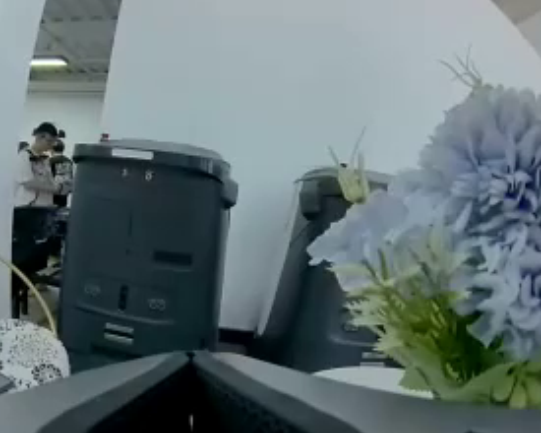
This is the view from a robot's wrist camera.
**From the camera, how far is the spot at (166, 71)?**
Roughly 155 cm.

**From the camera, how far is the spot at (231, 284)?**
Roughly 173 cm.

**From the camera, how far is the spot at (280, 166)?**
Roughly 174 cm.

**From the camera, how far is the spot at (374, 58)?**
Roughly 180 cm.

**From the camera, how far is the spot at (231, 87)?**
Roughly 164 cm.

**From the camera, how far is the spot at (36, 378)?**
Roughly 47 cm.

